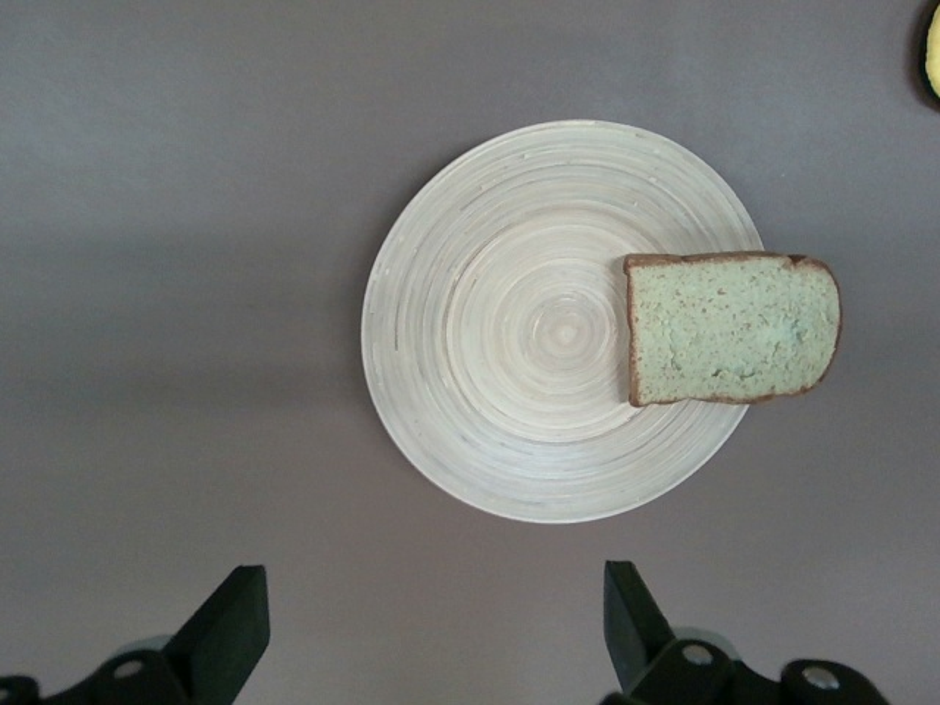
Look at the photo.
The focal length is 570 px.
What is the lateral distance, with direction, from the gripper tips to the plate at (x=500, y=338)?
right 2.9 cm
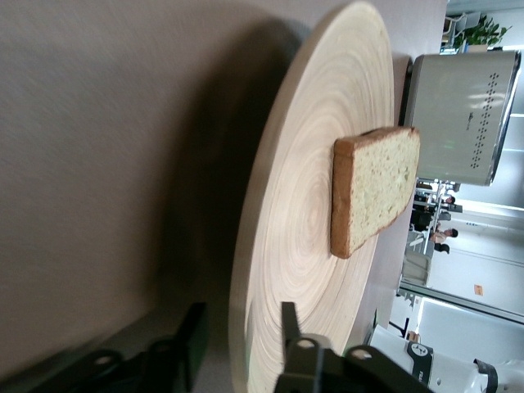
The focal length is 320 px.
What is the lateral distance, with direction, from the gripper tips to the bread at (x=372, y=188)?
right 10.9 cm
